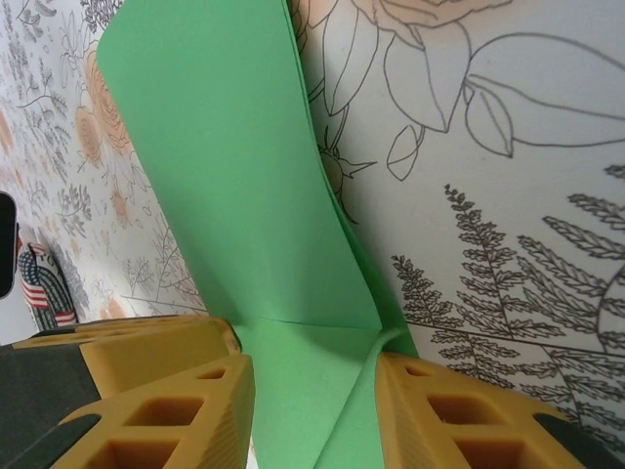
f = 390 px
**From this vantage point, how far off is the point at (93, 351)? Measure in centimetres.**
10.2 cm.

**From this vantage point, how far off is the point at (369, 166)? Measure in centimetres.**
7.7 cm.

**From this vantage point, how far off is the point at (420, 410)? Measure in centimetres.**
6.6 cm.

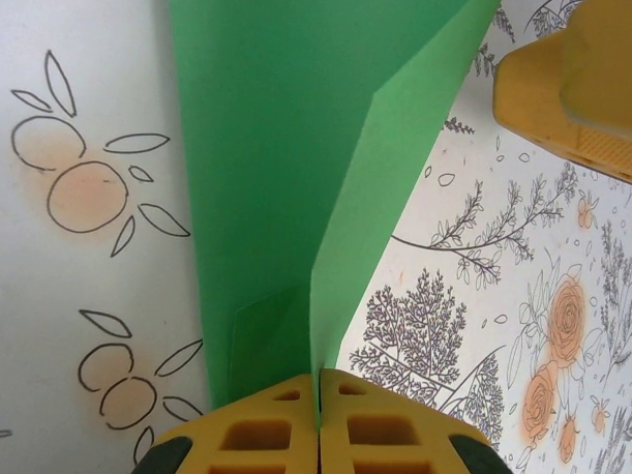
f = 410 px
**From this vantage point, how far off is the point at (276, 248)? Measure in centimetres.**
8.4 cm.

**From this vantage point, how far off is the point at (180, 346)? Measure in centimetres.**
7.8 cm.

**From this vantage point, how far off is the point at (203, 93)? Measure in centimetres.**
7.6 cm.

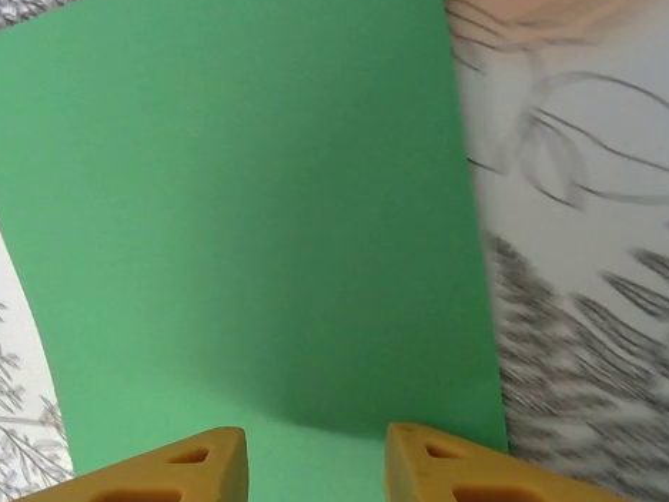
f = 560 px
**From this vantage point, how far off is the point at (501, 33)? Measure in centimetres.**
7.4 cm.

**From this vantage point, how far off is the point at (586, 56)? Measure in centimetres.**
7.2 cm.

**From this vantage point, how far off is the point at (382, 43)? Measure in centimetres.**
7.9 cm.

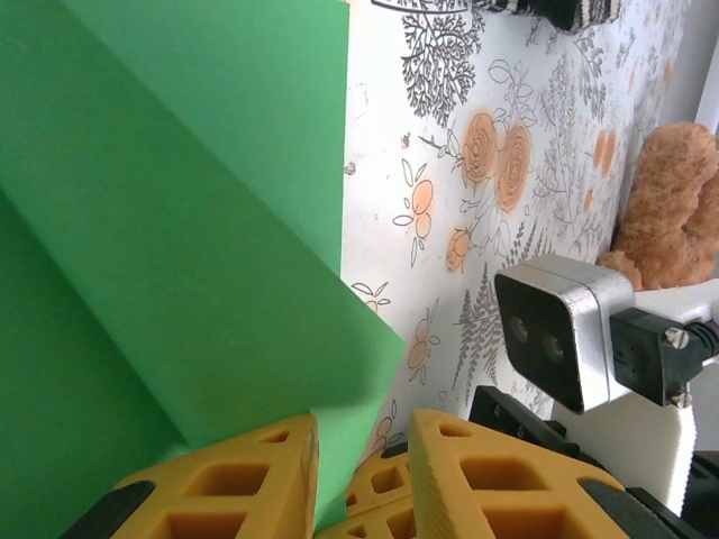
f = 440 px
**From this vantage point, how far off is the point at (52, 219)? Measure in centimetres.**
6.3 cm.

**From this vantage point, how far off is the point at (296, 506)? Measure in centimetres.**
7.2 cm.

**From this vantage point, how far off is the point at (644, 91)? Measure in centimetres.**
42.5 cm.

